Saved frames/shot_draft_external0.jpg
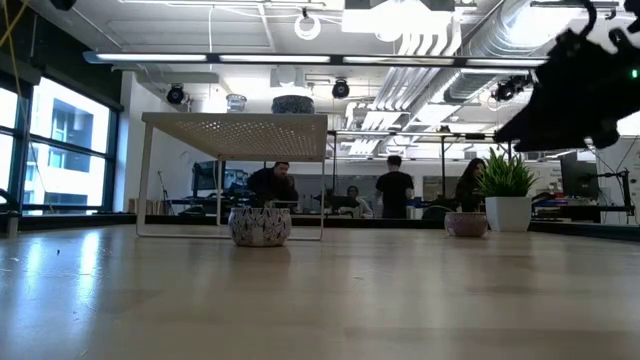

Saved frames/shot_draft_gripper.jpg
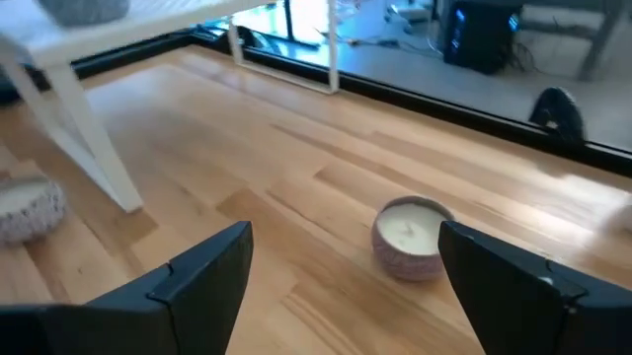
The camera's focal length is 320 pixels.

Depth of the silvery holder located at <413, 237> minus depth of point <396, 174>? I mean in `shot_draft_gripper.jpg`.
approx. -10.0 centimeters

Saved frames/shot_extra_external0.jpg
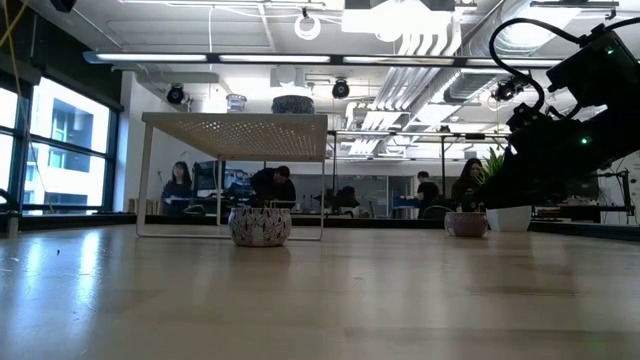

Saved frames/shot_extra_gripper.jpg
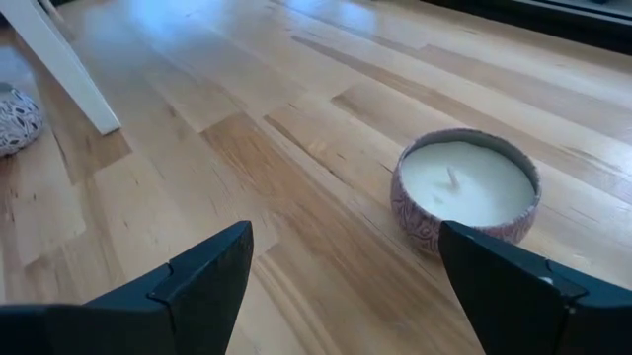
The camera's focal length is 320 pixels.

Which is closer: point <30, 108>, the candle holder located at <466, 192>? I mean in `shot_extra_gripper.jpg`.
the candle holder located at <466, 192>

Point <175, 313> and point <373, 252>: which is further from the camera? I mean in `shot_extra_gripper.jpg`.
point <373, 252>

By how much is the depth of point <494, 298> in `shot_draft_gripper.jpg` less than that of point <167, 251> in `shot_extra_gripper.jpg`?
9.5 centimeters

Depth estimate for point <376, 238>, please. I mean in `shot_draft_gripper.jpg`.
approx. 23.1 centimeters

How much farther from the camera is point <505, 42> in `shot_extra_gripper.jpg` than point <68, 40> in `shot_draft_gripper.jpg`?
5.2 centimeters

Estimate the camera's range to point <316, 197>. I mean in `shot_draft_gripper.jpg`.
approx. 31.1 centimeters

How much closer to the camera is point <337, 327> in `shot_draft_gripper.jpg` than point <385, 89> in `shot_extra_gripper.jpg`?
3.4 centimeters

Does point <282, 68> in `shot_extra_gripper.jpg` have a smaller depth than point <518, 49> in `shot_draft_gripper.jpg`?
yep

